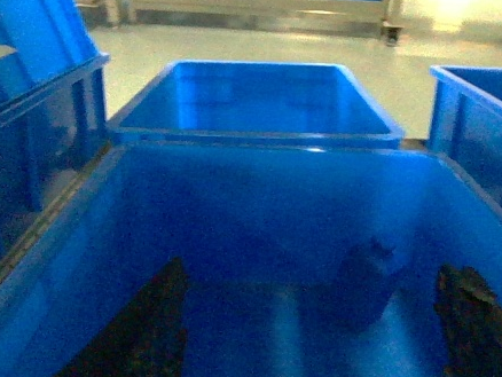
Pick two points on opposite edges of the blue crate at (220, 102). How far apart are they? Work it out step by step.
Physical size ≈ 31.8 cm
Endpoints: (130, 101), (379, 106)
Size in the image = √((379 − 130)² + (106 − 101)²) = 249 px
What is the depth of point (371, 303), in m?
0.426
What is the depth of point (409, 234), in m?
0.473
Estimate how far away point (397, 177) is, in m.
0.459
